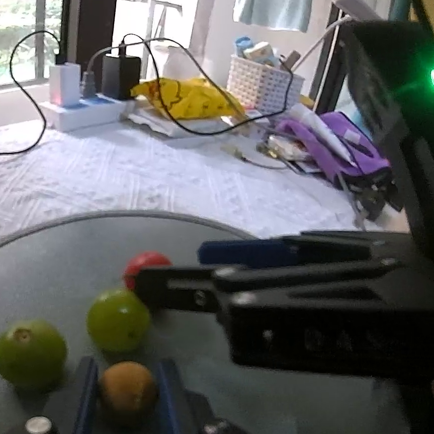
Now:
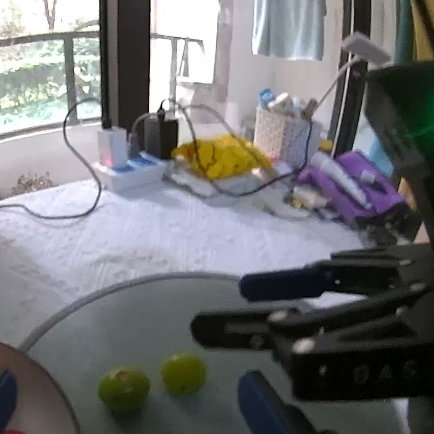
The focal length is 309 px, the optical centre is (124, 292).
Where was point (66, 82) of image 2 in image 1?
[35, 40]
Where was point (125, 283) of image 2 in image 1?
[57, 221]
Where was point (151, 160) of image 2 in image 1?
[107, 99]
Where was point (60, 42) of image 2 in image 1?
[33, 1]
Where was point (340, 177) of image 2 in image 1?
[322, 130]
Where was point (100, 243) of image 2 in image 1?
[35, 179]
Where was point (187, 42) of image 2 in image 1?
[165, 7]
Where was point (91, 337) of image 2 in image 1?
[3, 284]
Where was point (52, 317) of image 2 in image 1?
out of view
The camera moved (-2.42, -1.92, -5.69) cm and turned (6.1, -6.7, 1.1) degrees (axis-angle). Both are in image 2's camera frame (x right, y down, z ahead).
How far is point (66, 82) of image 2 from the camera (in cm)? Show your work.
In image 1: (35, 40)
Lens distortion: too large to triangulate
Depth by eye ≈ 156.5 cm
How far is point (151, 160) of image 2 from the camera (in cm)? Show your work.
In image 1: (107, 99)
Lens distortion: too large to triangulate
Depth by eye ≈ 44.9 cm
